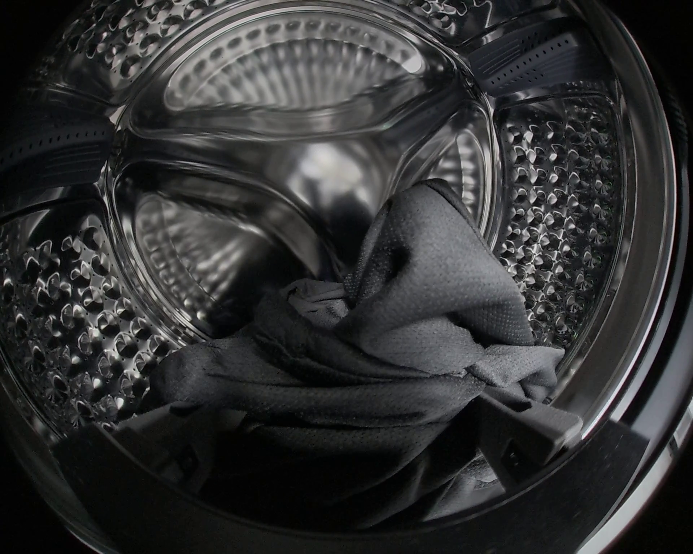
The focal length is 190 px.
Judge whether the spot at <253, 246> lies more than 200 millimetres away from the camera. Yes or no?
No

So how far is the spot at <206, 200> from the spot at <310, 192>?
It's about 98 millimetres.

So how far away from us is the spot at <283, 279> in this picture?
Close to 187 millimetres.

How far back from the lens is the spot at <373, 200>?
156 millimetres.

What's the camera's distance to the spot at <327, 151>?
Roughly 136 millimetres.

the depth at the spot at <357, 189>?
151 millimetres or so.

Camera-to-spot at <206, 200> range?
Close to 141 millimetres.

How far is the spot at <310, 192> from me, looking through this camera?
Around 147 millimetres.

